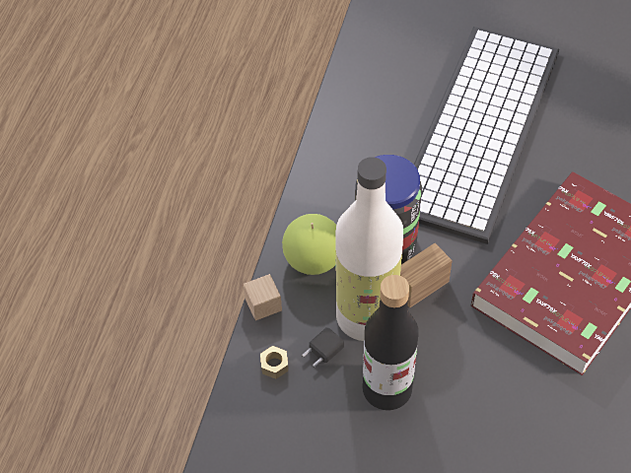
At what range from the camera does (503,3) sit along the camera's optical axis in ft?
5.789

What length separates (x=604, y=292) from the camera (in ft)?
4.713

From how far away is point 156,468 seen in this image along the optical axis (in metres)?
2.053

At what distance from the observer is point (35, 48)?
8.609 feet

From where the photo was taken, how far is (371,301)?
1.362 meters

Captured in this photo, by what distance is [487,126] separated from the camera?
161.2 centimetres

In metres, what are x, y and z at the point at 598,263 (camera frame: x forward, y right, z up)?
(1.460, 0.355, -0.034)

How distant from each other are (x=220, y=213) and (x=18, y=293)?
1.398ft

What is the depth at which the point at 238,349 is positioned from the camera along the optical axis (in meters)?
1.438

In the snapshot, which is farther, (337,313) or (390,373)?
(337,313)

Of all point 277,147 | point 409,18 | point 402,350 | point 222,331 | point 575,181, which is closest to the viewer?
point 402,350

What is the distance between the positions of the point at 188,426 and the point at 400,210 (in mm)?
857

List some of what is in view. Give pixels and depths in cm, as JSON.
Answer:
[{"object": "block", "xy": [262, 297], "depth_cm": 143.8}]

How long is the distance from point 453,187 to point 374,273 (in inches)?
11.24

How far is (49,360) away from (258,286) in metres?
0.863

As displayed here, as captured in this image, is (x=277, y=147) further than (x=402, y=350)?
Yes

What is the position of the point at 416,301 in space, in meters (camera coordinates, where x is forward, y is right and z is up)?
(1.465, 0.127, -0.081)

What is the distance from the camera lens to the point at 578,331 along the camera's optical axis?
1406 mm
